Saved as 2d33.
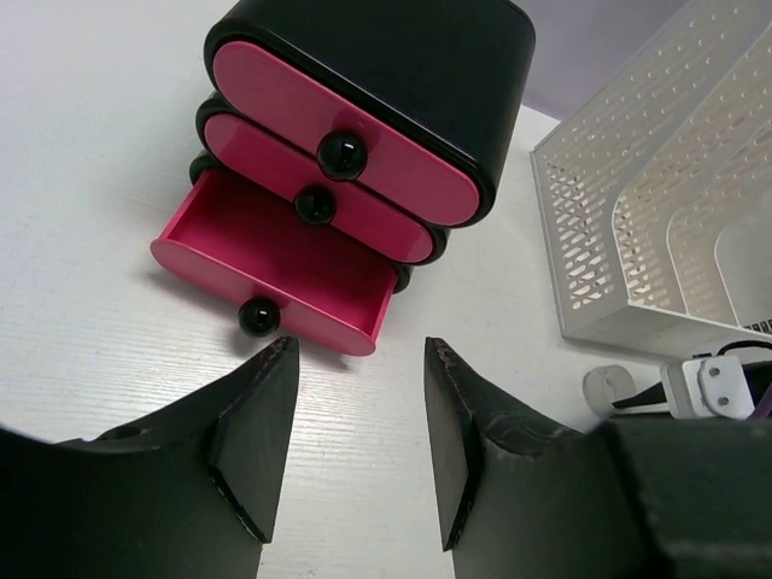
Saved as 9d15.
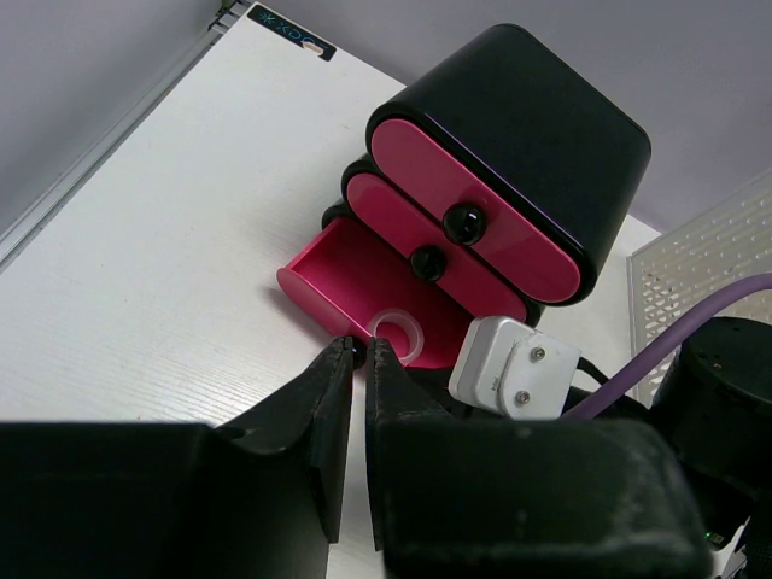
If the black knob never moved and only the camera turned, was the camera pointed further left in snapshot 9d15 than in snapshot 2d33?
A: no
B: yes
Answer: B
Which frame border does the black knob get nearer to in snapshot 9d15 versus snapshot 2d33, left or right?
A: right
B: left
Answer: A
